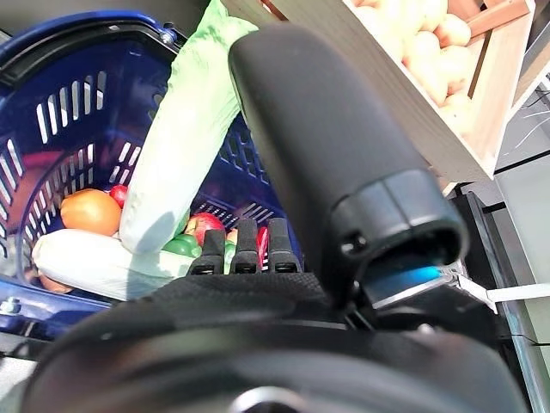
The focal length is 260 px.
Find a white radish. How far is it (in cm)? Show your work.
Position in the image: (94, 262)
Endpoints: (103, 295), (117, 239)
Apparent size = √((117 − 103)² + (295 − 239)²) = 58 px
Physical size ≈ 7.0 cm
Depth = focal length × physical size / apparent size = 260 × 7.0 / 58 = 31.4 cm
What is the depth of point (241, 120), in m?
0.360
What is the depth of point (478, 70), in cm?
46.8
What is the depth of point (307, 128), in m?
0.064
